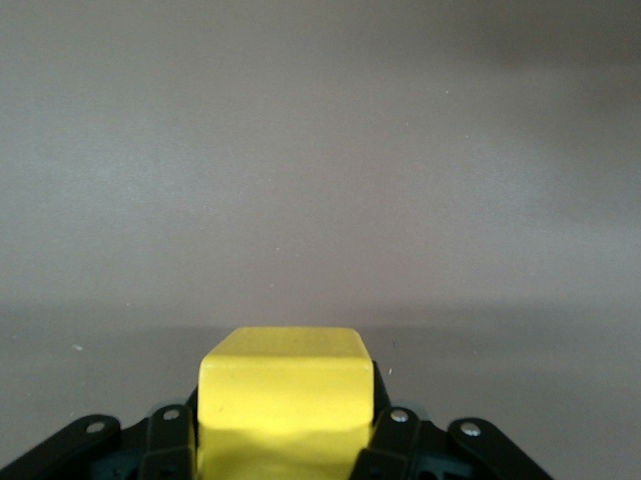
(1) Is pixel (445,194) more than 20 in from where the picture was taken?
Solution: No.
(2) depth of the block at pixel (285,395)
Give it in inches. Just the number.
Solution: 4.2
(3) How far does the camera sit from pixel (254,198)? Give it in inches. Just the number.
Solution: 9.6
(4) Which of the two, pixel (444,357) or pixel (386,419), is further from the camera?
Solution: pixel (444,357)
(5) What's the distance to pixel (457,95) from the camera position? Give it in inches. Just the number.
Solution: 9.6
